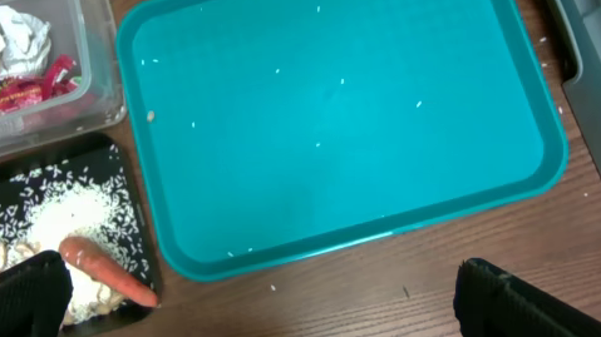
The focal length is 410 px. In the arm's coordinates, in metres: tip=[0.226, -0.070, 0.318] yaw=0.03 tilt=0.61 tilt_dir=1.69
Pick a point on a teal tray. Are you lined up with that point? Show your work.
Teal tray: at (330, 72)
Spot straight below the gripper: (283, 210)
Offset right in the image ≈ 0.050 m
Offset up in the image ≈ 0.144 m
Image right, in the arm's axes = (cos(yaw), sin(yaw)) = (cos(0.03), sin(0.03)) = (1.000, 0.030)
Image up, in the arm's axes = (-sin(yaw), cos(yaw)) = (-0.030, 1.000)
Move = offset right * image right + offset up * image up = 0.050 * (1.000, 0.030) + 0.144 * (-0.030, 1.000) = (0.046, 0.145) m
Target = tip + move = (0.226, -0.070) + (0.046, 0.145) = (0.272, 0.075) m
Distance to move = sqrt(0.046^2 + 0.145^2) = 0.152 m
Lined up (within 0.02 m)? 0.152 >= 0.02, so no
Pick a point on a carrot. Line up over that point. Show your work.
Carrot: at (88, 258)
Spot straight below the gripper: (283, 210)
Offset right in the image ≈ -0.187 m
Offset up in the image ≈ -0.047 m
Image right, in the arm's axes = (cos(yaw), sin(yaw)) = (cos(0.03), sin(0.03)) = (1.000, 0.030)
Image up, in the arm's axes = (-sin(yaw), cos(yaw)) = (-0.030, 1.000)
Move = offset right * image right + offset up * image up = -0.187 * (1.000, 0.030) + (-0.047) * (-0.030, 1.000) = (-0.186, -0.053) m
Target = tip + move = (0.226, -0.070) + (-0.186, -0.053) = (0.040, -0.123) m
Distance to move = sqrt((-0.186)^2 + (-0.053)^2) = 0.193 m
Lined up to begin with (within 0.02 m)? 0.193 >= 0.02, so no
